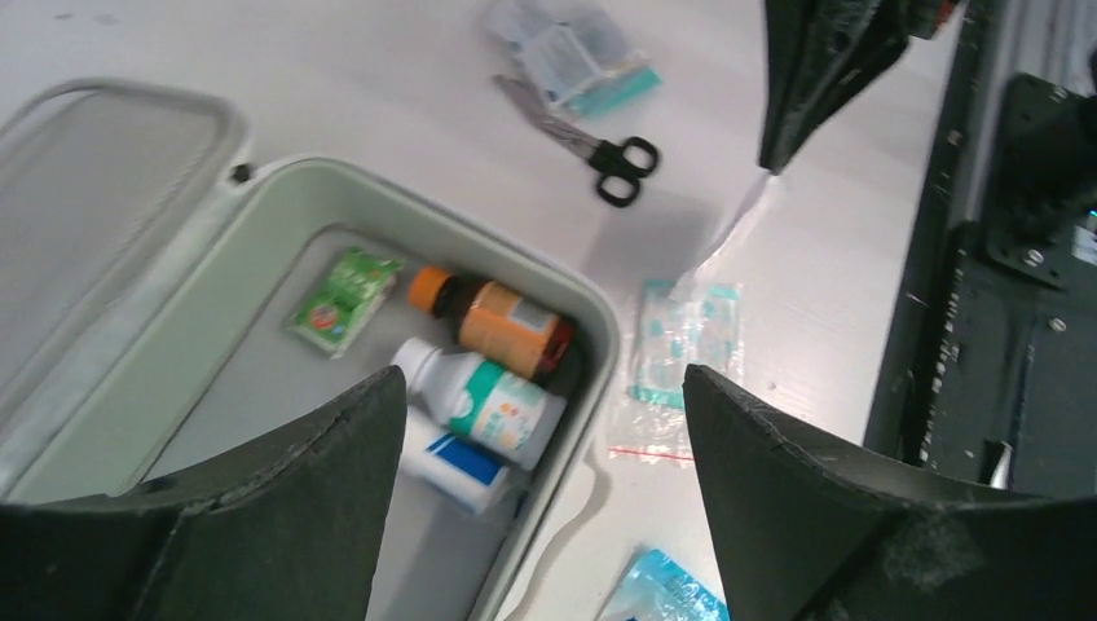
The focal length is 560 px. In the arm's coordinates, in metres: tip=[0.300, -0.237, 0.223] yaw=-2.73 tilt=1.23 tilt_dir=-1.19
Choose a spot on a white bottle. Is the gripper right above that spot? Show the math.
White bottle: at (493, 408)
Where the gripper would land: (524, 450)
Offset right in the picture ≈ -0.017 m
Offset up in the picture ≈ 0.022 m
Picture right, in the arm's axes = (cos(yaw), sin(yaw)) = (cos(-2.73), sin(-2.73)) = (-0.916, -0.400)
Picture up, in the arm's axes = (-sin(yaw), cos(yaw)) = (0.400, -0.916)
Move = offset right × picture right + offset up × picture up = -0.017 × (-0.916, -0.400) + 0.022 × (0.400, -0.916) = (0.024, -0.013) m
Goal = tip + move = (0.300, -0.237) + (0.024, -0.013) = (0.324, -0.250) m
Length of the move = √(0.024² + (-0.013)²) = 0.027 m
Lined up (within 0.02 m)? 0.027 ≥ 0.02, so no
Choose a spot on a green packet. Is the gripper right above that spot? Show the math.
Green packet: at (333, 316)
Where the gripper would land: (524, 450)
Offset right in the picture ≈ -0.116 m
Offset up in the picture ≈ 0.080 m
Picture right, in the arm's axes = (cos(yaw), sin(yaw)) = (cos(-2.73), sin(-2.73)) = (-0.916, -0.400)
Picture up, in the arm's axes = (-sin(yaw), cos(yaw)) = (0.400, -0.916)
Move = offset right × picture right + offset up × picture up = -0.116 × (-0.916, -0.400) + 0.080 × (0.400, -0.916) = (0.138, -0.027) m
Goal = tip + move = (0.300, -0.237) + (0.138, -0.027) = (0.438, -0.264) m
Length of the move = √(0.138² + (-0.027)²) = 0.141 m
Lined up (within 0.02 m)? 0.141 ≥ 0.02, so no
